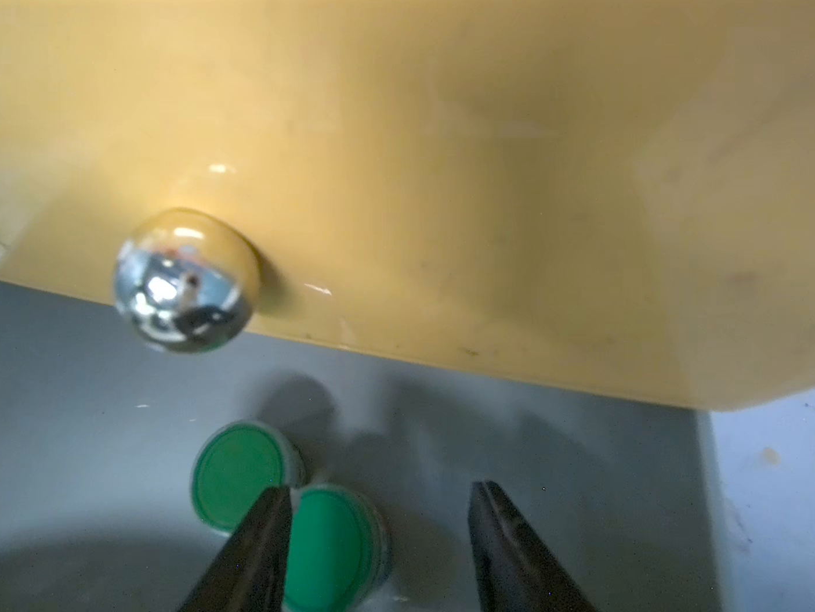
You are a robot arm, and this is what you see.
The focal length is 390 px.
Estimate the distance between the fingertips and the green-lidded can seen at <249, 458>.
The distance separating the green-lidded can seen at <249, 458> from the fingertips is 5.4 cm.
